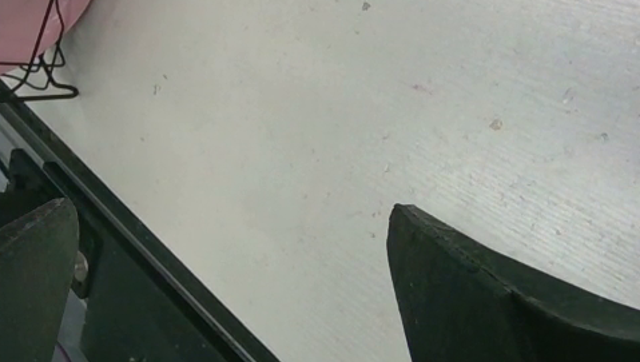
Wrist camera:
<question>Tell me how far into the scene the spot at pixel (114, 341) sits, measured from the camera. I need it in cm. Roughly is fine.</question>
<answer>around 51 centimetres</answer>
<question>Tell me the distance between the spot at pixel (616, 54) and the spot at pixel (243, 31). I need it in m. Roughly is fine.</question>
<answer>around 0.22 metres</answer>
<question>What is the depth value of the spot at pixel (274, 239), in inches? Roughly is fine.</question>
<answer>around 15 inches</answer>
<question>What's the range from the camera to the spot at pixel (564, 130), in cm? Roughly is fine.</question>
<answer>around 26 centimetres</answer>
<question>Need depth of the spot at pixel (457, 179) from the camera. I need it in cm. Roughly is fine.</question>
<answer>around 29 centimetres</answer>
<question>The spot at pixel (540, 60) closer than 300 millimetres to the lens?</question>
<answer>yes</answer>
